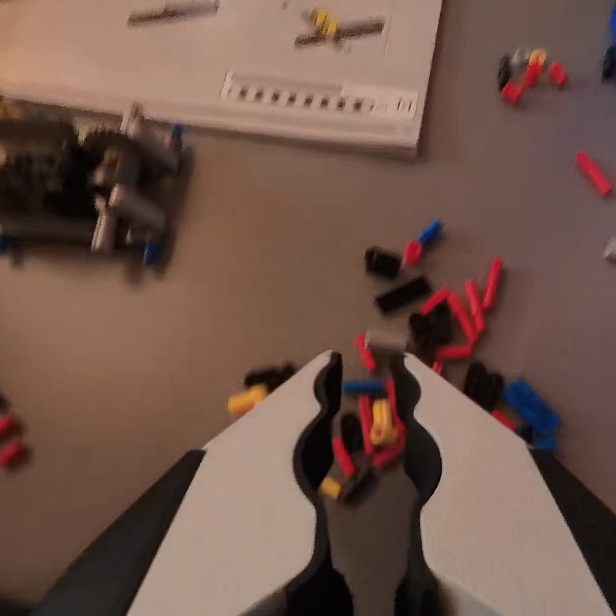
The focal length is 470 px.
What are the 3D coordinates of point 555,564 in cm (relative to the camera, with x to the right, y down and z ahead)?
(3.7, 3.9, 6.0)

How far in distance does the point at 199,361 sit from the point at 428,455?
13.1 centimetres

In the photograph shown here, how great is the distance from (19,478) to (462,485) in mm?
180

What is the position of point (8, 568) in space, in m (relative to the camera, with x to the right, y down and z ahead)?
(-0.108, 0.098, 0.173)

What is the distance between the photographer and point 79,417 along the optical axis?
19.8 cm

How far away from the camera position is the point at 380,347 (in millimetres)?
189

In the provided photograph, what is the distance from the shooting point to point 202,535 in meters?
0.07

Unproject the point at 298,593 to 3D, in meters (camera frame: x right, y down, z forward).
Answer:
(-0.001, 0.042, 0.062)

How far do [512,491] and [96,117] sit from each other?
266 mm

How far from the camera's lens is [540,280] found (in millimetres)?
201

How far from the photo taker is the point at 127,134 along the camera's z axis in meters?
0.23

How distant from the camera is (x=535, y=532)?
6.6 centimetres

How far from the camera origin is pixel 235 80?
0.27 meters

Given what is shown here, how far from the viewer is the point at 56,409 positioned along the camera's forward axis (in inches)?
7.92

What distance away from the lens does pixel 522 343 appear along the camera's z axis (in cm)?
18.9
